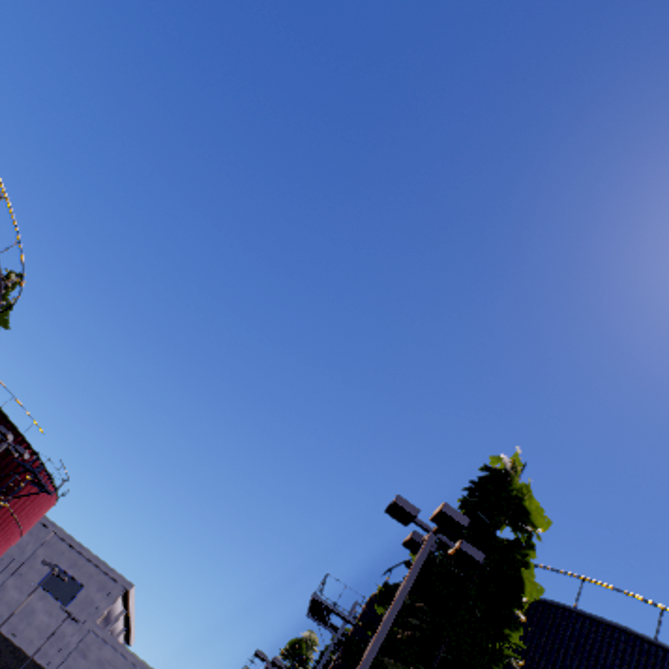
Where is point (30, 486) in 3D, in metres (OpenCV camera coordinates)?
(-19.14, 9.73, 36.32)

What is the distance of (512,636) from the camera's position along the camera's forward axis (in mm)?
13065

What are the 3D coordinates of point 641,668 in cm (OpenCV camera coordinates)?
(801, 882, 1536)

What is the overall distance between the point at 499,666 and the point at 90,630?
5872 centimetres

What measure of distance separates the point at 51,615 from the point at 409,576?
5903 cm

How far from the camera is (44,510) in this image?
39355 millimetres

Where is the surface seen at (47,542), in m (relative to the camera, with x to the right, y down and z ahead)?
(-31.06, 22.77, 61.99)

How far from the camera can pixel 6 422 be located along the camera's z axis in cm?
3446

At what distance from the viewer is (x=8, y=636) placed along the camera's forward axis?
55.7 metres

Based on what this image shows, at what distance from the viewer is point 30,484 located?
119 feet

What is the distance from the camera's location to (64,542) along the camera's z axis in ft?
205

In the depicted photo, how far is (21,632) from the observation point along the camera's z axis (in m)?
56.2

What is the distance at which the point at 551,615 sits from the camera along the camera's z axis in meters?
16.9

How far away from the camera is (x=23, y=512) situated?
120ft
